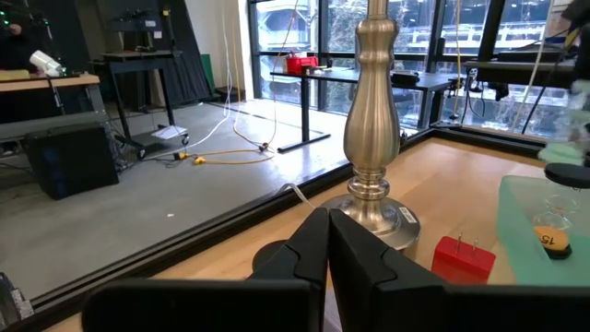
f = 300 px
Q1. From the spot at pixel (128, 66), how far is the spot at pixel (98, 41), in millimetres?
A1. approx 836 mm

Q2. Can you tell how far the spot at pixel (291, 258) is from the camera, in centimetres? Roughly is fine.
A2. Estimated at 7 cm.

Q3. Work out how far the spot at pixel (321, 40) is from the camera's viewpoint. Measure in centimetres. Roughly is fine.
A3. Its depth is about 395 cm.

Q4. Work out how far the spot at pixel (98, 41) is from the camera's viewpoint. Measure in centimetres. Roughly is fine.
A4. The depth is 326 cm.

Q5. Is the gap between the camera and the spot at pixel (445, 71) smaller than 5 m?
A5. Yes.

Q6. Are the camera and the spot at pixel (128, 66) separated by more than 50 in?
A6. Yes.

